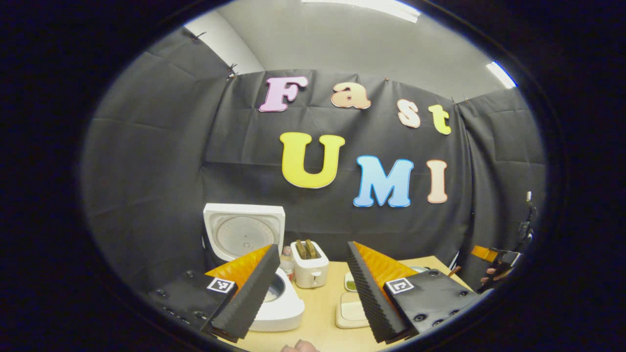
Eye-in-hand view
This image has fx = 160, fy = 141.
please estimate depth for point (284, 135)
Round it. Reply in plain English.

The z-distance from the camera to point (284, 135) is 0.91 m.

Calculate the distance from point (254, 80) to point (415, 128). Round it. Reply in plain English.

Measured point to point, point (254, 80) and point (415, 128) are 1.28 m apart.

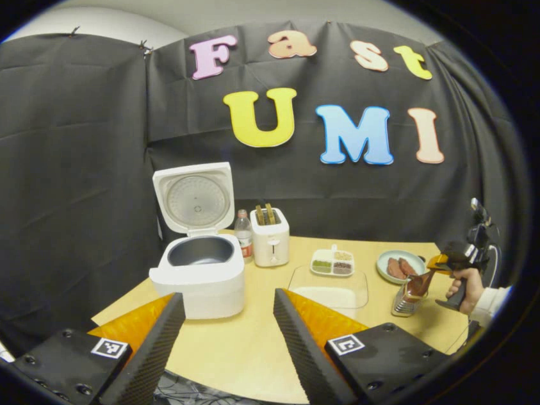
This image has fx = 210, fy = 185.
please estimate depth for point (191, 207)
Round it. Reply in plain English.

The z-distance from the camera to point (191, 207) is 0.70 m.

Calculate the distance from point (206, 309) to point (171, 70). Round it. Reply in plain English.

Measured point to point, point (206, 309) and point (171, 70) are 1.47 m apart.

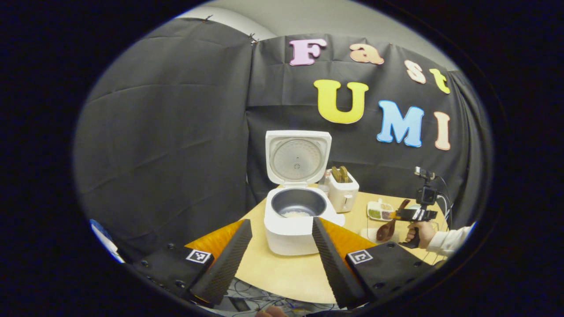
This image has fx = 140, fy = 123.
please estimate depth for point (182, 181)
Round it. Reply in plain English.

The z-distance from the camera to point (182, 181) is 0.69 m.

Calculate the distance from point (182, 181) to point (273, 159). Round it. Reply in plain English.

Measured point to point, point (182, 181) and point (273, 159) are 0.60 m apart.

